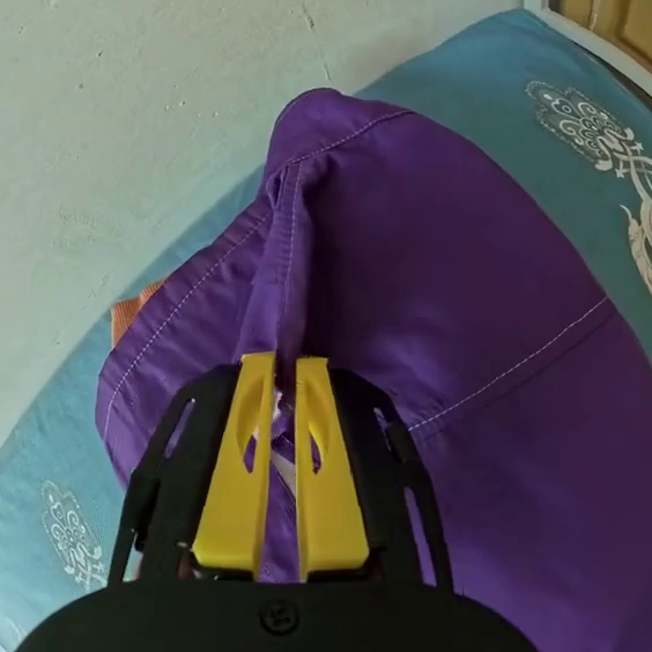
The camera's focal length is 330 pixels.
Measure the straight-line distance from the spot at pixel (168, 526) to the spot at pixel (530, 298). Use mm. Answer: 148
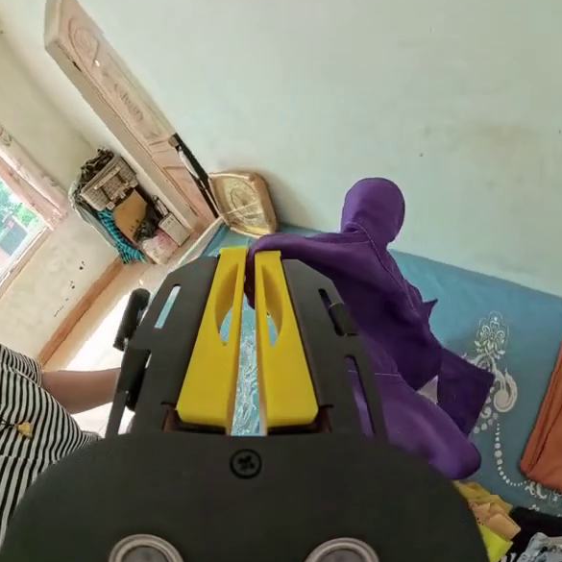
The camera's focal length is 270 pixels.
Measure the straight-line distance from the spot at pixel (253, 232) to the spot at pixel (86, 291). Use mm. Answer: 2191
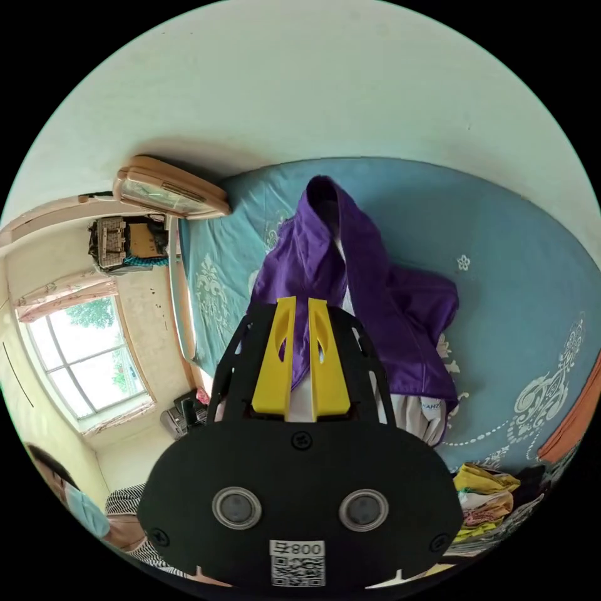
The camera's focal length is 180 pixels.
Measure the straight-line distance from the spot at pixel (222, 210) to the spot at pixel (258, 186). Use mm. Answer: 112
